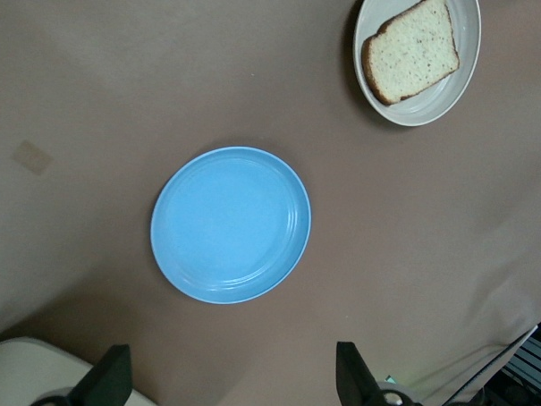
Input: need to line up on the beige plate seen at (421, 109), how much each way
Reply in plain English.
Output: Lining the jaws up with the beige plate seen at (421, 109) requires a translation of 23.7 centimeters to the right and 18.5 centimeters up.
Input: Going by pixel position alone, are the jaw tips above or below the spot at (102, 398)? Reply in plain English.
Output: The jaw tips appear above the spot at (102, 398) in the photo.
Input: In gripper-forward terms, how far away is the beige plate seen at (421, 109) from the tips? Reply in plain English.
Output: In the pointing direction, the distance still to close between the jaws and the beige plate seen at (421, 109) is 33.2 centimeters.
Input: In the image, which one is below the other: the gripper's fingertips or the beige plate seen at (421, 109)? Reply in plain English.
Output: In the image, the gripper's fingertips are below the beige plate seen at (421, 109).
